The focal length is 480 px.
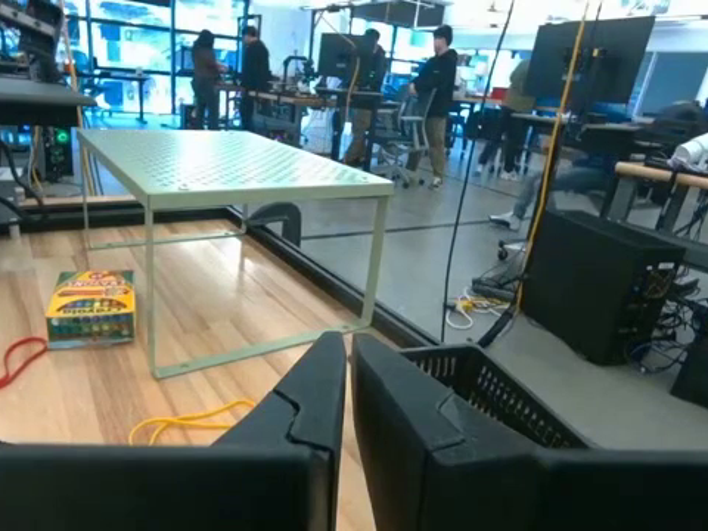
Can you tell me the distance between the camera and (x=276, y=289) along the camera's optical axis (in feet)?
1.850

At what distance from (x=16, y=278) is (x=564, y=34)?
3.120 metres

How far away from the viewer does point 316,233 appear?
3.500 meters

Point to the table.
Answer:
(347, 387)

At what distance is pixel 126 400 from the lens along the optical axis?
0.344 metres

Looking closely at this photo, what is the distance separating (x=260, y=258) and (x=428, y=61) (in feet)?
11.542

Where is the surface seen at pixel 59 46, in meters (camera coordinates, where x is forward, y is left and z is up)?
(0.479, 0.311, 0.232)

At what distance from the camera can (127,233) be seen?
671 mm

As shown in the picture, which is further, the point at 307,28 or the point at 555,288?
the point at 307,28

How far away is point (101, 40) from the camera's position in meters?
3.433

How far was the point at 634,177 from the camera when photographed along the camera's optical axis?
2490mm

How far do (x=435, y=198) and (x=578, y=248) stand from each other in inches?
99.96

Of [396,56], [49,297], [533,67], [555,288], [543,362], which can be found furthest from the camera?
[396,56]

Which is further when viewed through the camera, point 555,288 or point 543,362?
point 555,288

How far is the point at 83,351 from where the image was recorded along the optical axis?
0.392 metres

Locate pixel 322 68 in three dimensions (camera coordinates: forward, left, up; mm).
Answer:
(3764, 257, 1544)

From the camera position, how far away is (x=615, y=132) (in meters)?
2.756

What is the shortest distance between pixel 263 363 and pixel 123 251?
0.314 meters
